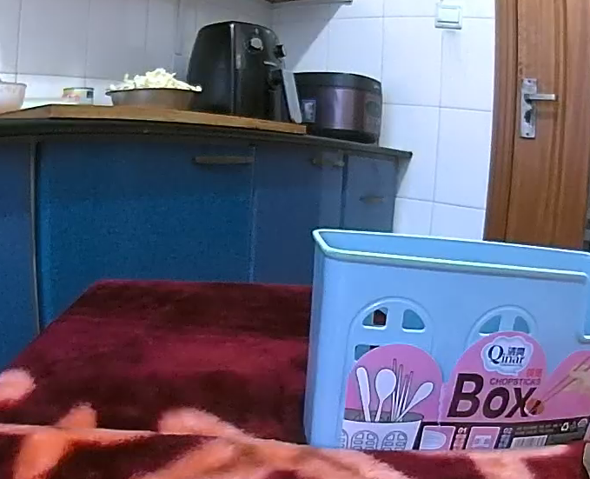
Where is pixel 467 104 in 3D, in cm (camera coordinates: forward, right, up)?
(154.9, 52.1, 42.2)

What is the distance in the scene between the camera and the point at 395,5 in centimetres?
161.5

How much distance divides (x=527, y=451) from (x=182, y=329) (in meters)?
0.284

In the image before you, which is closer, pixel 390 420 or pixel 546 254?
pixel 390 420

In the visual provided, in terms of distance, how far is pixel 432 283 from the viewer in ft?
0.837

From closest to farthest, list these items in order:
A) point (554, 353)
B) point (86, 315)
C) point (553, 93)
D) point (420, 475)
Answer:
point (420, 475), point (554, 353), point (86, 315), point (553, 93)

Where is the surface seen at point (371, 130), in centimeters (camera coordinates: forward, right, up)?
(155.9, 22.6, 32.4)

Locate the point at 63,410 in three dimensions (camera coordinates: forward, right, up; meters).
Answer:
(0.294, -0.141, -0.101)

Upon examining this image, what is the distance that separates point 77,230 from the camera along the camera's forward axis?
2.232 feet

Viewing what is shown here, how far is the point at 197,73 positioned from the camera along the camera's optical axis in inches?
51.24

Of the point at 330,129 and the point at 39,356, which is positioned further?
the point at 330,129

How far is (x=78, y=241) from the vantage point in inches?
26.94

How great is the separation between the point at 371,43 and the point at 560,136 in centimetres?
66.1

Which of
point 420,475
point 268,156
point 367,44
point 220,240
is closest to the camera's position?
point 420,475

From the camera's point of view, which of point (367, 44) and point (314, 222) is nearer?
point (314, 222)

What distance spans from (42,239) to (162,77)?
1.795 ft

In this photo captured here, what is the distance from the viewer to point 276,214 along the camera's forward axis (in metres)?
1.098

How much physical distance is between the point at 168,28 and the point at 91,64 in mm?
299

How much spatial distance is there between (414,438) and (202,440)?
0.114 m

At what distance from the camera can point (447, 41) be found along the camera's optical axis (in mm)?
1551

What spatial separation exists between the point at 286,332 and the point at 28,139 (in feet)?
1.348

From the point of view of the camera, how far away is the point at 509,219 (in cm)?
151.6

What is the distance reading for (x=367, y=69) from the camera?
169.1cm
